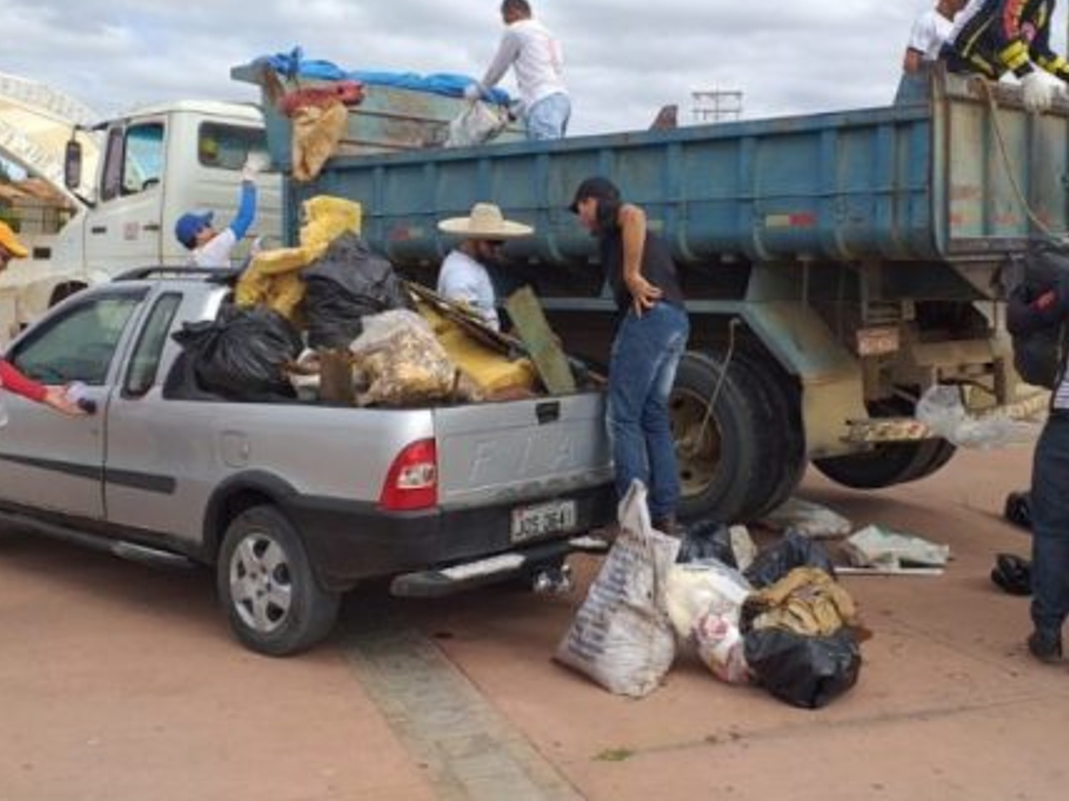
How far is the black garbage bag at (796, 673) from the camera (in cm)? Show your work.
Endpoints: (747, 664), (862, 664)
Physical size ≈ 39.5 cm
Apparent size = 862 - 747 = 115 px
Focal length ≈ 1350 px
Depth = focal length · physical size / apparent size = 1350 · 39.5 / 115 = 463.7 cm
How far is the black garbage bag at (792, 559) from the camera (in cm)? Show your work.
Endpoints: (743, 576), (831, 558)
Physical size ≈ 35.7 cm
Apparent size = √((831 - 743)² + (576 - 558)²) = 90 px
Depth = focal length · physical size / apparent size = 1350 · 35.7 / 90 = 535.5 cm
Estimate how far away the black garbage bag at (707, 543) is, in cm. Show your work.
Endpoints: (676, 559), (737, 559)
Physical size ≈ 24.6 cm
Apparent size = 737 - 676 = 61 px
Depth = focal length · physical size / apparent size = 1350 · 24.6 / 61 = 544.4 cm
